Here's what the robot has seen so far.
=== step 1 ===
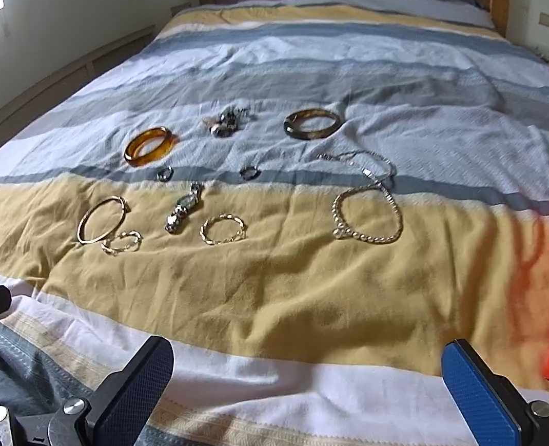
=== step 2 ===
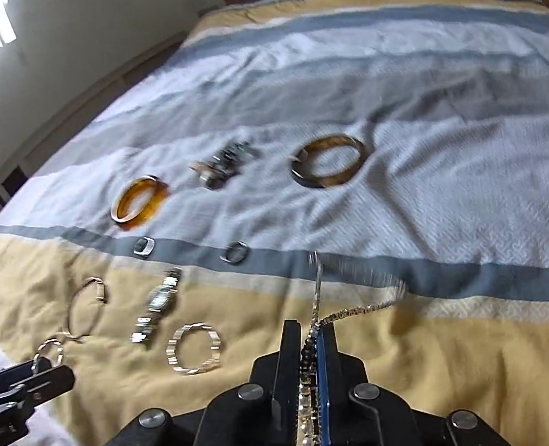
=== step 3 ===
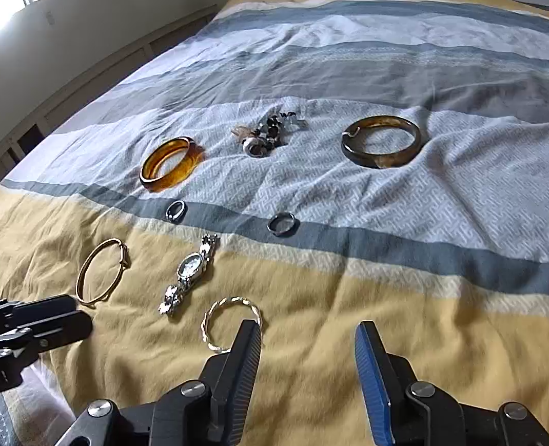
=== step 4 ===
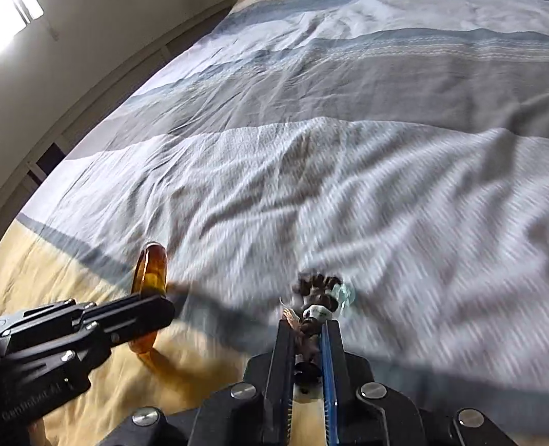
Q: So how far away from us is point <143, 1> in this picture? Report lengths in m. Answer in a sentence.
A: It's 1.318 m away.
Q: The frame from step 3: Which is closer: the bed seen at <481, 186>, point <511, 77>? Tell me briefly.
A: The bed seen at <481, 186>.
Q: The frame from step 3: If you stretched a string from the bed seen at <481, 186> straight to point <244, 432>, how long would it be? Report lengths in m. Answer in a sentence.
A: It comes to 0.225 m.
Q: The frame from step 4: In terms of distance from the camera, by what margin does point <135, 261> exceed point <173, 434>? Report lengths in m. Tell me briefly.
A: Estimated 0.210 m.
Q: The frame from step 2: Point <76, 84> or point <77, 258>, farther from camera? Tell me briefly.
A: Farther: point <76, 84>
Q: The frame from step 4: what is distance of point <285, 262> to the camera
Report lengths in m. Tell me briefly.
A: 0.195 m or so.
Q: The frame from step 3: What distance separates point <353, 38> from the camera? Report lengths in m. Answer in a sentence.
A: It's 0.534 m away.
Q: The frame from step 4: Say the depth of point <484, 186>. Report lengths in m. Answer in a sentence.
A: It's roughly 0.167 m from the lens.
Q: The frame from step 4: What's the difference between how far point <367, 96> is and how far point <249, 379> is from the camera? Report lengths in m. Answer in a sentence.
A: Depth difference is 0.197 m.
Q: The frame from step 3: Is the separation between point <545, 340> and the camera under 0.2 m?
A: yes
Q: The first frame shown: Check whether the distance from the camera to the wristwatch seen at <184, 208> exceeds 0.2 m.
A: yes
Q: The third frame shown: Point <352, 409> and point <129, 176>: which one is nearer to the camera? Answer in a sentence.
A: Point <352, 409> is closer to the camera.
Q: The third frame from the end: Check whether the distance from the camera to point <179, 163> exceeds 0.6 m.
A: no
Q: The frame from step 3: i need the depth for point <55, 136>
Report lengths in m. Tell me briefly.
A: Roughly 0.710 m.
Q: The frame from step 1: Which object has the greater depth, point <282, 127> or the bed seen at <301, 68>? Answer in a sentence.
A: The bed seen at <301, 68> is more distant.
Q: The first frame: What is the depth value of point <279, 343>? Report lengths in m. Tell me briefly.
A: Maybe 0.187 m.
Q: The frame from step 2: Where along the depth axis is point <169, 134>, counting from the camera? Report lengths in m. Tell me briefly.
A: Close to 0.487 m.
